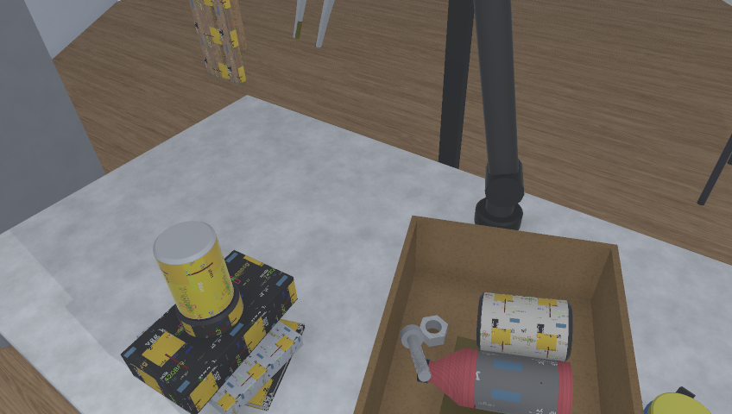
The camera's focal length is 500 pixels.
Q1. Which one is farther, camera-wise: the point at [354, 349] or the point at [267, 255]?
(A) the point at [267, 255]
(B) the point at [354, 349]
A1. A

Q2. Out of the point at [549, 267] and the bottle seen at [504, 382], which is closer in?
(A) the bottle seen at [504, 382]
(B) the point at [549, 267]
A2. A

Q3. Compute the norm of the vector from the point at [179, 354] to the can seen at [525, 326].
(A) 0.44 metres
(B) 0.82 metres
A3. A

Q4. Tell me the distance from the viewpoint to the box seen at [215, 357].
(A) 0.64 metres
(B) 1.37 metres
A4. A

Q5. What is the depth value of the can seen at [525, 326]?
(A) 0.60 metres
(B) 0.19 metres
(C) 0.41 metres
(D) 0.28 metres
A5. A

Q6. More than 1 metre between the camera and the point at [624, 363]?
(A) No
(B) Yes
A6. A

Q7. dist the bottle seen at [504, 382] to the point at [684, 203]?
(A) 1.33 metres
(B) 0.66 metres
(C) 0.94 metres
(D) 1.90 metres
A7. D

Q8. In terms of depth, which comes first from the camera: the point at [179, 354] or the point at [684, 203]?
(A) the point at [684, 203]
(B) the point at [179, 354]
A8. B

